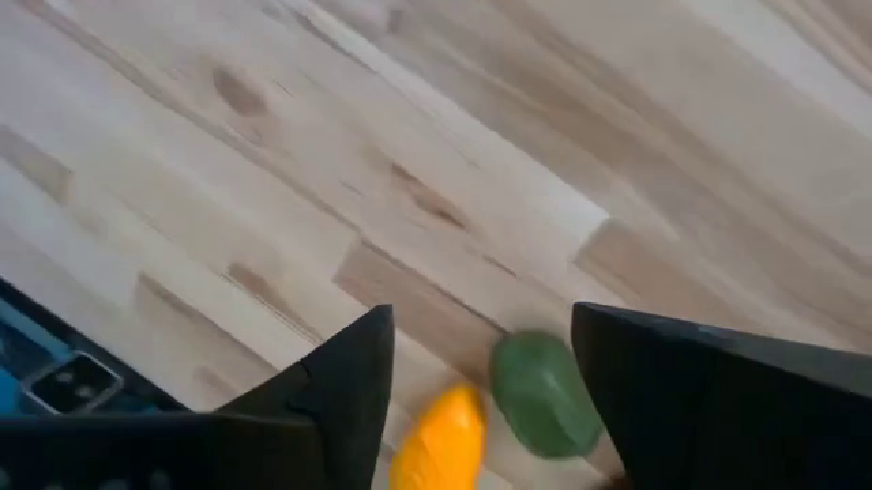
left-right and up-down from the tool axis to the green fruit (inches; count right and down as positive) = [+1.5, +3.5]
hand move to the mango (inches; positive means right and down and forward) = [-0.5, +5.0, +3.6]
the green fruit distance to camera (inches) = 8.5
